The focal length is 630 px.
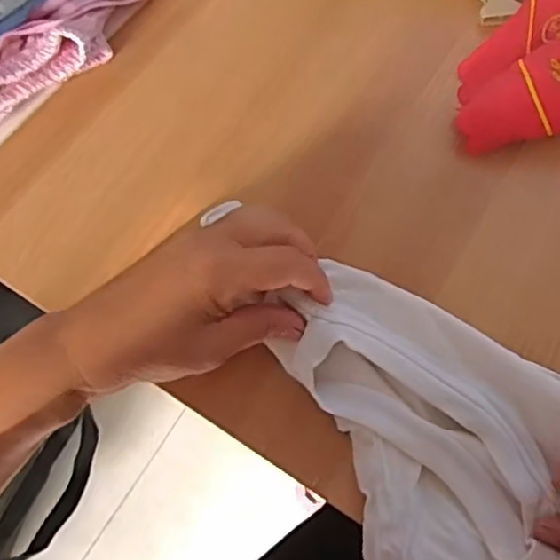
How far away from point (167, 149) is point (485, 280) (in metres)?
0.23

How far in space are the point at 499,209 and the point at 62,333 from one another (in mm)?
265

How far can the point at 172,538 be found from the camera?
3.654 feet

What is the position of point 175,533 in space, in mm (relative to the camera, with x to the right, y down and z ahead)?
(-156, 396, 1114)

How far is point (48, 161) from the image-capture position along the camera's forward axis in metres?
0.46

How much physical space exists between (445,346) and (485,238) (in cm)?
8.9

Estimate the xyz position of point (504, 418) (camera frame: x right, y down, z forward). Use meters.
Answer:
(0.121, 0.073, 0.336)

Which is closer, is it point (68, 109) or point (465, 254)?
point (465, 254)

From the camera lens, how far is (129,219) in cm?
43.6

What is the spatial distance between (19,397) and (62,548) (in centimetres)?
86.5

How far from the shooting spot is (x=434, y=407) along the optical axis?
1.129ft

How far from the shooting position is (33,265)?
0.43 metres

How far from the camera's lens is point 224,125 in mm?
452

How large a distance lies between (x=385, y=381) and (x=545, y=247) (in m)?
0.14

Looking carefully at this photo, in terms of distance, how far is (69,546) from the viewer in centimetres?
109.3

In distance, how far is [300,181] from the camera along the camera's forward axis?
1.414 feet

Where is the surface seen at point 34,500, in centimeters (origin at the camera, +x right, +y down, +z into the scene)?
(-35.5, 31.9, 106.8)

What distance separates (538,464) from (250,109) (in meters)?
0.30

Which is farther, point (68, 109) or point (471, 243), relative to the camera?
point (68, 109)

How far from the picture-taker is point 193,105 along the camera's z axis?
1.499 ft

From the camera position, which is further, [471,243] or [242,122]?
[242,122]
